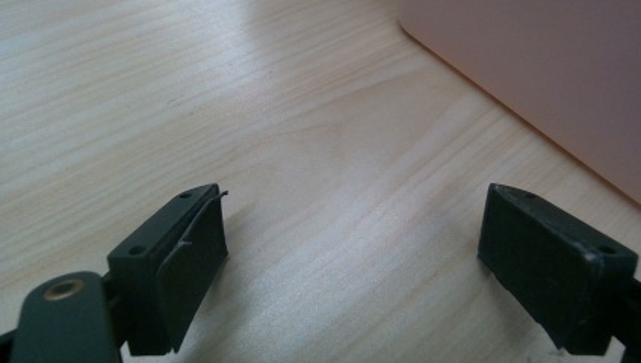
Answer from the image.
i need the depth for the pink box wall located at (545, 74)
~4.4 inches
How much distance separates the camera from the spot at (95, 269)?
~3.9 inches
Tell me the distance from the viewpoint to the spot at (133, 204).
~4.3 inches
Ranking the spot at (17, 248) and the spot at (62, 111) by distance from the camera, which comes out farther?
The spot at (62, 111)
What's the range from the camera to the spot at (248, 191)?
~4.4 inches
